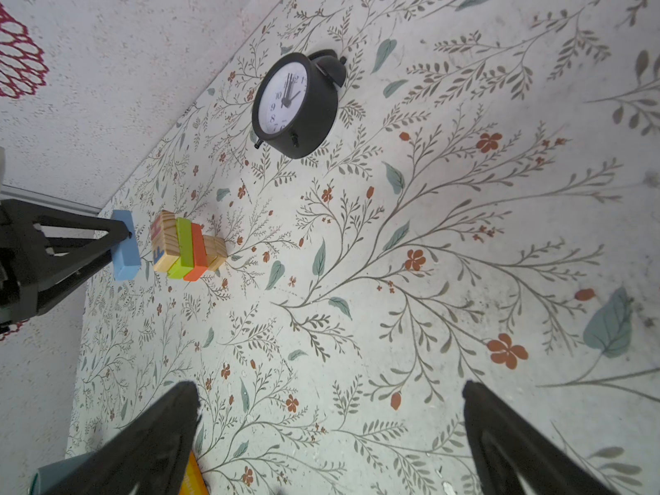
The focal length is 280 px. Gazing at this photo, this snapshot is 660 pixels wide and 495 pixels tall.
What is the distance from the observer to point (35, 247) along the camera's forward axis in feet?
0.677

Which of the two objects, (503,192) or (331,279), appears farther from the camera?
(331,279)

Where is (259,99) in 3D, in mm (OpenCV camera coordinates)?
(-76, -150, 296)

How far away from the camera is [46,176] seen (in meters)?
0.661

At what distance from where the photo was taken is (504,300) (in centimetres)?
16.9

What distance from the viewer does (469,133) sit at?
0.196 metres

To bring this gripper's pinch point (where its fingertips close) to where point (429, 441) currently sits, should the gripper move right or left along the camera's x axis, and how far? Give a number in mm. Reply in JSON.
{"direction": "right", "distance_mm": 65}

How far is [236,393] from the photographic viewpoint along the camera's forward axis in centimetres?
30.0

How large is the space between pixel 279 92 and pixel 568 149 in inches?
9.98

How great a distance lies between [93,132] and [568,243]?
0.785 m

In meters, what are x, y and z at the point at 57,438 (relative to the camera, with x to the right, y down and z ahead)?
(-0.627, 0.411, 0.648)

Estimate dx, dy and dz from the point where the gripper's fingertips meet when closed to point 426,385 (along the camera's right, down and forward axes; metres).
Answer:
(0.065, 0.038, 0.092)

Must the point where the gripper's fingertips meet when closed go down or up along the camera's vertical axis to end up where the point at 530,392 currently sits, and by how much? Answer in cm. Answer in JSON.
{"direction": "down", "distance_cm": 2.7}

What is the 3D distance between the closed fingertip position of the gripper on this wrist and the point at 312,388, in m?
0.162

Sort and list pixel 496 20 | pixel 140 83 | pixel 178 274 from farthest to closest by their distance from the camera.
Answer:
pixel 140 83 → pixel 178 274 → pixel 496 20

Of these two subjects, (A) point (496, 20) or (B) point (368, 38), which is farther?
(B) point (368, 38)

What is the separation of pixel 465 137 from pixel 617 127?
0.078 m

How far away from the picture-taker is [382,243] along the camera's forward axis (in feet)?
0.736

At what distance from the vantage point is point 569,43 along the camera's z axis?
0.168 m

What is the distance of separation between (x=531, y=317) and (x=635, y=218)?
0.068 metres

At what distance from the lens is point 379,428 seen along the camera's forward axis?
0.202 metres

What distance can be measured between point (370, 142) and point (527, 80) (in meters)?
0.117

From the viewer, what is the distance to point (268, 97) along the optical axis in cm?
29.5

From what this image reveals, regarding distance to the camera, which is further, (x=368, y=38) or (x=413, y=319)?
(x=368, y=38)

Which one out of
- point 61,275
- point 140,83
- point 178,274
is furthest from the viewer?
point 140,83

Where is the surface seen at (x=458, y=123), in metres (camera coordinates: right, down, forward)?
(0.095, -0.086, 0.202)
